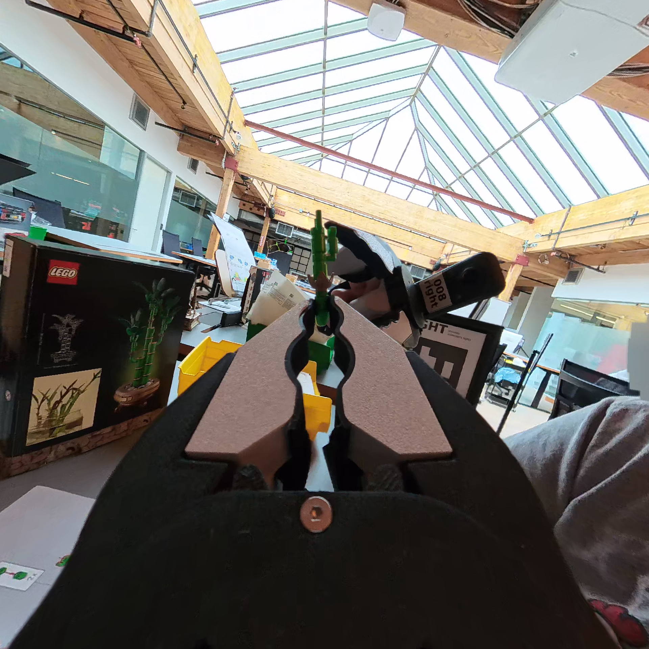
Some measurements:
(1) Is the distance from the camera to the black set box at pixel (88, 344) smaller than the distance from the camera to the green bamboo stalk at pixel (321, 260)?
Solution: no
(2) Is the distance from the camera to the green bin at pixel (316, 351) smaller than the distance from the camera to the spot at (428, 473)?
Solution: no
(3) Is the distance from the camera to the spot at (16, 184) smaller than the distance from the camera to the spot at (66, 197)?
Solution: yes
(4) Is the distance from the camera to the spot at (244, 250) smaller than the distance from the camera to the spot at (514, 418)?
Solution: yes
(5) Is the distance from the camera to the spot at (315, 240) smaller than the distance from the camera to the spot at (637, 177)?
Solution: yes
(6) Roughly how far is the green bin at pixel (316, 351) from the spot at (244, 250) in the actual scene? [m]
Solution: about 0.96 m
